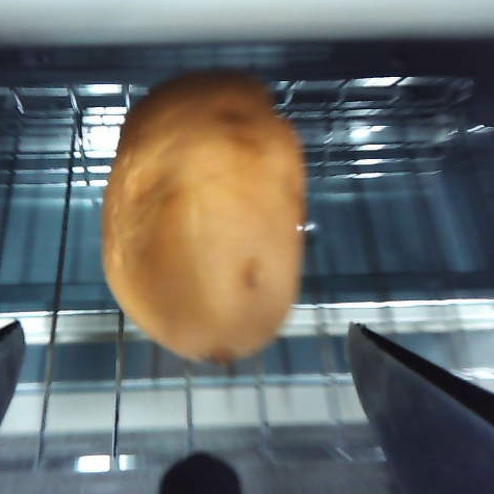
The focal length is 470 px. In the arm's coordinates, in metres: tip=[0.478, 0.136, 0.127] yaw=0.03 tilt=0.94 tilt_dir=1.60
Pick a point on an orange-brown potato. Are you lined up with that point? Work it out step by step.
Orange-brown potato: pixel (206, 213)
Spot straight below the gripper: (194, 333)
Error right in the picture ~ 0.003 m
Error up in the picture ~ 0.021 m
Picture right, in the arm's axes = (cos(yaw), sin(yaw)) = (cos(0.03), sin(0.03)) = (1.000, 0.030)
Picture up, in the arm's axes = (-sin(yaw), cos(yaw)) = (-0.030, 1.000)
Move = error right * picture right + error up * picture up = 0.003 * (1.000, 0.030) + 0.021 * (-0.030, 1.000) = (0.002, 0.021) m
Goal = tip + move = (0.478, 0.136) + (0.002, 0.021) = (0.480, 0.157) m
Length of the move = sqrt(0.002**2 + 0.021**2) = 0.021 m
Lined up (within 0.02 m)? 0.021 >= 0.02, so no
